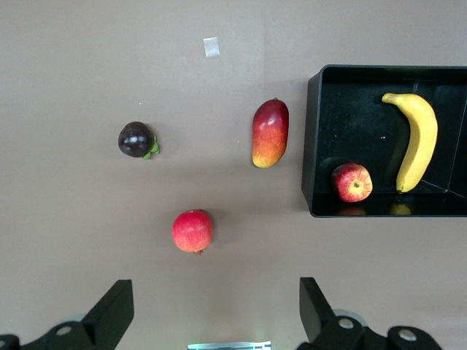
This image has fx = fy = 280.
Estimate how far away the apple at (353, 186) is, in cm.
49.5
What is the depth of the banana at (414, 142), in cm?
52.1
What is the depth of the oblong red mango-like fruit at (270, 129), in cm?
48.4
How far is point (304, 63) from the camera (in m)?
0.500
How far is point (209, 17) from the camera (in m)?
0.476
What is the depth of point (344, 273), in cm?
61.4
